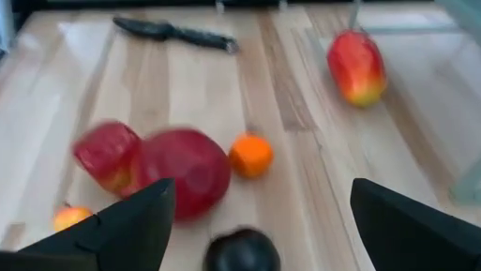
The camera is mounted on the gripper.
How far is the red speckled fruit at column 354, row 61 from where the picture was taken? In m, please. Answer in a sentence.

The red speckled fruit at column 354, row 61 sits about 0.351 m away.

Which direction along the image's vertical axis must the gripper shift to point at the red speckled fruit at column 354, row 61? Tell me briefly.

Up in the wrist-cam view.

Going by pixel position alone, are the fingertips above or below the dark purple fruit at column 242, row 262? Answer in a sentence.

In the camera image, the fingertips are above the dark purple fruit at column 242, row 262.

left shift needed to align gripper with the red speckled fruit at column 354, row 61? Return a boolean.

false

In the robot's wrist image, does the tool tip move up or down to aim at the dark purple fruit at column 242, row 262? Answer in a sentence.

Go down.

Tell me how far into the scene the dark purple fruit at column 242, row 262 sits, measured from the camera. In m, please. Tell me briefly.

0.207 m.

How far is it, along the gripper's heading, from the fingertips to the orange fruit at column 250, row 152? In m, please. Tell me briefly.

Around 0.168 m to go.

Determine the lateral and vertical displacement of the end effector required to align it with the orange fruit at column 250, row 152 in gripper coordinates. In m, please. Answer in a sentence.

To line the gripper up with the orange fruit at column 250, row 152 in its own frame, it should move 0.002 m to the right and 0.056 m down.

